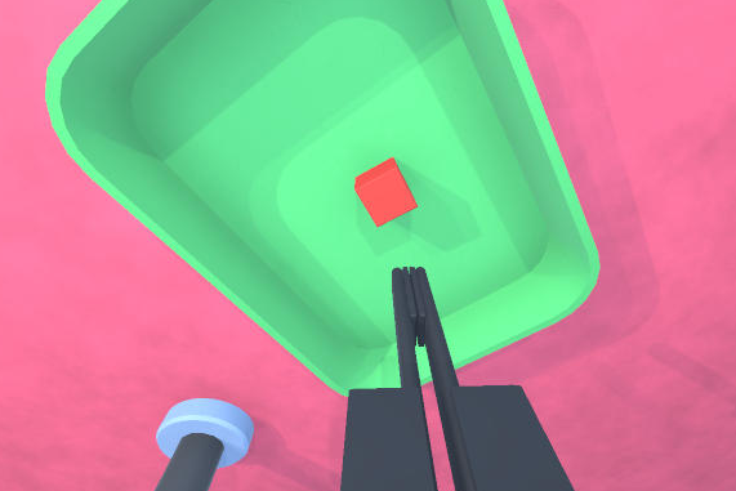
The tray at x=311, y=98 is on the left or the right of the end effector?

left

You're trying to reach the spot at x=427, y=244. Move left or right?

right

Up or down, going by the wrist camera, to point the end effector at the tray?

up

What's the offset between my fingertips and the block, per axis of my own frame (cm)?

left: 0.6, up: 0.7, forward: 8.2

